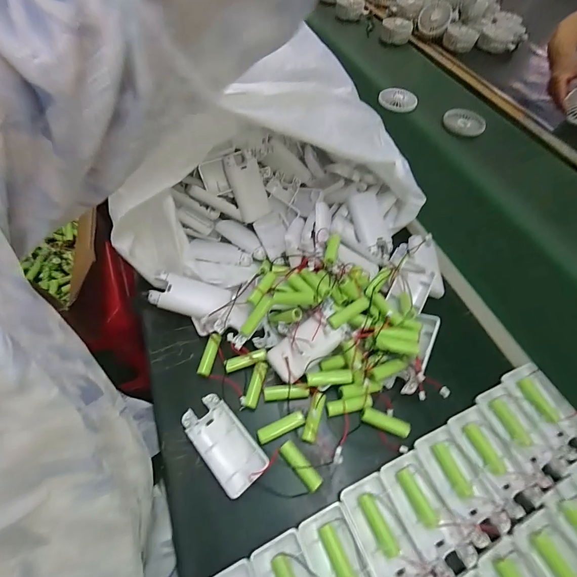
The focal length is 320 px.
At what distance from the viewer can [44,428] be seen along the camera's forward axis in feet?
0.475

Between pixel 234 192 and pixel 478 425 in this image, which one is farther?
pixel 234 192

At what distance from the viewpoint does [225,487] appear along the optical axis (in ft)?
0.992

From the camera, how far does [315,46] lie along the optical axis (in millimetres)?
439

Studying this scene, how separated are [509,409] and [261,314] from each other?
0.959 ft

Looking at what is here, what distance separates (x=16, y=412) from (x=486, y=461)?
15.07 inches

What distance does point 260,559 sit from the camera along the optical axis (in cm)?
27.6

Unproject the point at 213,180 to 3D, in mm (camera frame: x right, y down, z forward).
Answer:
(-103, -148, 443)

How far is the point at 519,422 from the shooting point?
1.127 ft

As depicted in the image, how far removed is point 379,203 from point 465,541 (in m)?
0.395

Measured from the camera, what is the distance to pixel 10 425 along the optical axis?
5.37 inches

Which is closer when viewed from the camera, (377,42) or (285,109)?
(285,109)

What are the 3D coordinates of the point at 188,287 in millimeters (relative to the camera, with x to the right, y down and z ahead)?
(-123, -1, 398)

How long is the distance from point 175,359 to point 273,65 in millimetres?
372

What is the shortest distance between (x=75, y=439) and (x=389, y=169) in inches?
17.10

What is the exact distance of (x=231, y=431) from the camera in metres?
0.338

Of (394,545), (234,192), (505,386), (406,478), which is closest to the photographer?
(394,545)

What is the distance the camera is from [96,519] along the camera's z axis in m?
0.175

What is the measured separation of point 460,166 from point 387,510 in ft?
2.300

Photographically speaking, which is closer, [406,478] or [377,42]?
[406,478]

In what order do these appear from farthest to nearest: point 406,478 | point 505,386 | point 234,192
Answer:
point 234,192 > point 505,386 > point 406,478

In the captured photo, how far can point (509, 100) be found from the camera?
789 mm

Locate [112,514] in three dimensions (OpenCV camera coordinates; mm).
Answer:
(-98, 126, 180)
